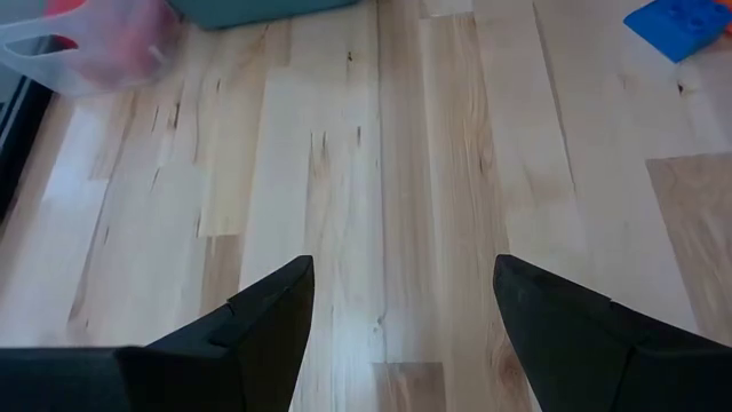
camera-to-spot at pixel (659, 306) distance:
7.8 inches.
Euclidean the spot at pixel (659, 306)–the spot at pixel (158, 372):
9.5 inches.
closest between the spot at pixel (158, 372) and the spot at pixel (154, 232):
The spot at pixel (158, 372).
